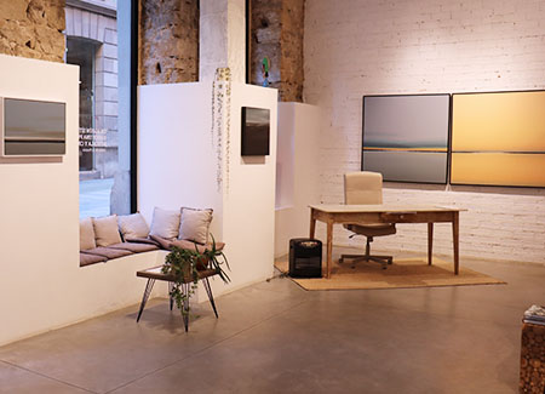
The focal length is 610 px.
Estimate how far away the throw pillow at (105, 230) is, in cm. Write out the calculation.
Edge pixels: (104, 216), (109, 245)
Physical size ~ 27.5 cm
Size in the image = sqrt((109 - 104)**2 + (245 - 216)**2) = 29 px
Distance = focal length * physical size / size in the image = 610 * 27.5 / 29 = 578.4 cm
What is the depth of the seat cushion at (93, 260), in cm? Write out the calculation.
Edge pixels: (79, 259), (107, 259)
Physical size ~ 23.0 cm
Size in the image = 107 - 79 = 28 px
Distance = focal length * physical size / size in the image = 610 * 23.0 / 28 = 501.1 cm
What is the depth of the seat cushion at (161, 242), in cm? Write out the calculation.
Edge pixels: (149, 237), (172, 245)
Physical size ~ 22.9 cm
Size in the image = sqrt((172 - 149)**2 + (245 - 237)**2) = 24 px
Distance = focal length * physical size / size in the image = 610 * 22.9 / 24 = 582.0 cm
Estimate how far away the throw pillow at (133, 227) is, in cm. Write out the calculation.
Edge pixels: (119, 230), (148, 225)
Physical size ~ 28.8 cm
Size in the image = sqrt((148 - 119)**2 + (230 - 225)**2) = 29 px
Distance = focal length * physical size / size in the image = 610 * 28.8 / 29 = 605.8 cm
